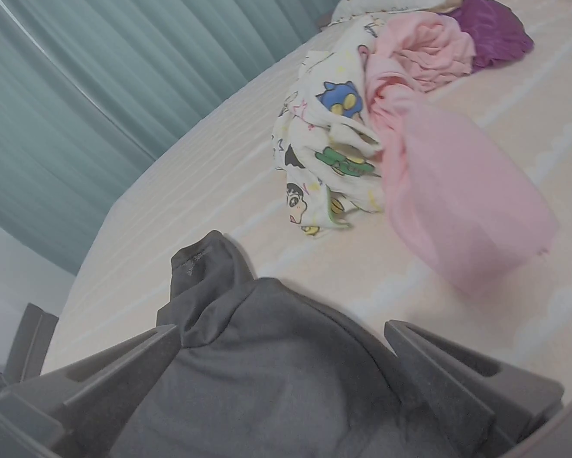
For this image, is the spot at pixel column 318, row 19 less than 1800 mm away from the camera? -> yep
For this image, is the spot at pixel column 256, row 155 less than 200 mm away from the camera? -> nope
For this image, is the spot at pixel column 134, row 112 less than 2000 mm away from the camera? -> yep
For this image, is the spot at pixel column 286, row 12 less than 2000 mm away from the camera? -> yep
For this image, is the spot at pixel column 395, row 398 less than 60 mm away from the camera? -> nope
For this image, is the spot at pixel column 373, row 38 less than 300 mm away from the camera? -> yep
